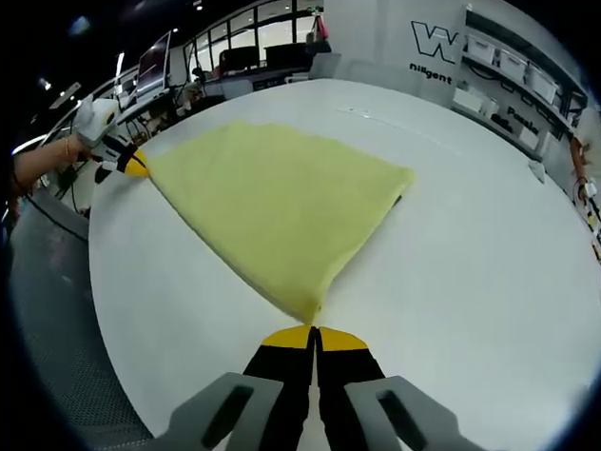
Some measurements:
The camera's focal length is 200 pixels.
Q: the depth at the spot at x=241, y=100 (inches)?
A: 23.0 in
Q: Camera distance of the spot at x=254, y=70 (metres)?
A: 1.943 m
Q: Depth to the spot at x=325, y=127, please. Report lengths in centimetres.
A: 33.0 cm
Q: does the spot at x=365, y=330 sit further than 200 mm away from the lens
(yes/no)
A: No
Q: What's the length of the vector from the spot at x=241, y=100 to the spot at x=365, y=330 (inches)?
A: 29.1 in
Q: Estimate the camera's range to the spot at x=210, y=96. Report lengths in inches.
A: 79.9 in
